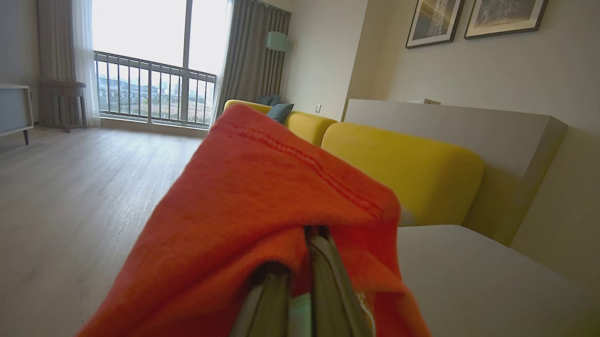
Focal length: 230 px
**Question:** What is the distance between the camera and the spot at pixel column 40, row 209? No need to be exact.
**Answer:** 111 centimeters from the camera.

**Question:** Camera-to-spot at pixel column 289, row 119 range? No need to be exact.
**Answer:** About 250 centimeters.

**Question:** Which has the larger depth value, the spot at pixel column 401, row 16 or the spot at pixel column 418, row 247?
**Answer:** The spot at pixel column 401, row 16 is the more distant one.

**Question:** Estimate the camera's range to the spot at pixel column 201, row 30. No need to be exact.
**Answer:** It's about 330 centimeters away.

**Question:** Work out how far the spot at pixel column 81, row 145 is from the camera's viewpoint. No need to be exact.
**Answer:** I'd estimate 216 centimeters.

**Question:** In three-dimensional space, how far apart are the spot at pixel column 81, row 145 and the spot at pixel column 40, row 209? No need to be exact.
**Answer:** About 138 centimeters, straight-line.

